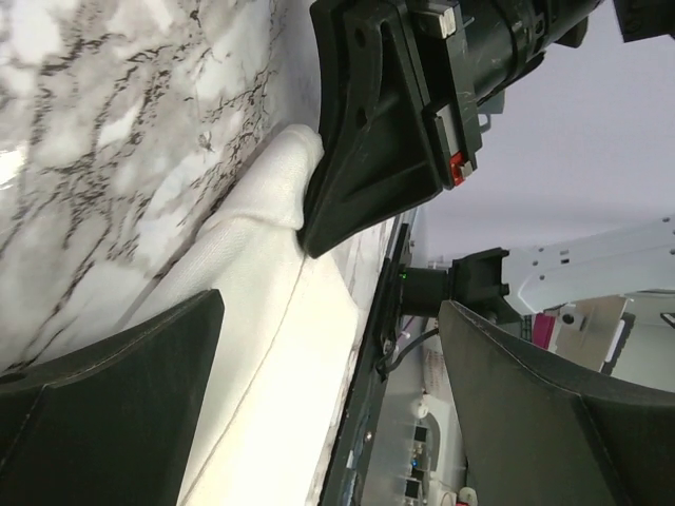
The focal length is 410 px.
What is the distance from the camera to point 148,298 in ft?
0.43

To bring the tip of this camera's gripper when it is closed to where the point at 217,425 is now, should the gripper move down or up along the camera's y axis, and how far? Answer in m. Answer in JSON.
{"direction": "down", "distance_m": 0.050}

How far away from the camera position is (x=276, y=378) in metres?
0.21

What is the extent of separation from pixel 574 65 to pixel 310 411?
62.8 centimetres

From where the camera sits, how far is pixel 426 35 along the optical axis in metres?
0.17

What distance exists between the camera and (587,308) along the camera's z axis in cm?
92.0

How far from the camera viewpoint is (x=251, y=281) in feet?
0.59

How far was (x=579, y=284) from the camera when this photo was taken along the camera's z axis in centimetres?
40.1

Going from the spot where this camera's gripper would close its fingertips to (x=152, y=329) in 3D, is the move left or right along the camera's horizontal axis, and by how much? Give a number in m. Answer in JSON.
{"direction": "left", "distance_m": 0.044}

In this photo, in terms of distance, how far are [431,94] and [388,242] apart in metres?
0.33

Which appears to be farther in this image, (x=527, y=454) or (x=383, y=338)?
(x=383, y=338)

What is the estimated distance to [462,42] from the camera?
0.547ft

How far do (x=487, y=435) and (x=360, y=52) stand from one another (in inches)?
5.89

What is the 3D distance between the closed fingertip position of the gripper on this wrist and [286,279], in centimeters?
6.9

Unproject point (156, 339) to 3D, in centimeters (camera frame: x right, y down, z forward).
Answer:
(-4.8, 2.2, 10.8)

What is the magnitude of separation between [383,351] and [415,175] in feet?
0.95

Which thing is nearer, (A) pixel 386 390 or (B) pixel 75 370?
(B) pixel 75 370

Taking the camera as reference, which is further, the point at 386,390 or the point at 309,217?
the point at 386,390

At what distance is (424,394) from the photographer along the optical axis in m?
0.96

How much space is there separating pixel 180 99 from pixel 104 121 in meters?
0.03

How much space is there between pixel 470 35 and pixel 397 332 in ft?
1.21

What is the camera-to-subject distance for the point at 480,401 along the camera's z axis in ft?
0.35

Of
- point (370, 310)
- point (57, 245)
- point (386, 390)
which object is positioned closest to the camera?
point (57, 245)

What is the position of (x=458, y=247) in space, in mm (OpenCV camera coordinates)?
(245, -22, 856)

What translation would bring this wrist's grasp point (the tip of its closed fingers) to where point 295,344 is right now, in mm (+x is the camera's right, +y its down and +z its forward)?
(-19, 30, 83)

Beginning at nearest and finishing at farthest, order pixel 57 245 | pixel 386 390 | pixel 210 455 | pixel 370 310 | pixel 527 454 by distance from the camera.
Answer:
pixel 527 454 < pixel 57 245 < pixel 210 455 < pixel 370 310 < pixel 386 390

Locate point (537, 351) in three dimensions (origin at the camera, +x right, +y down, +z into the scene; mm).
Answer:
(46, 22, 95)
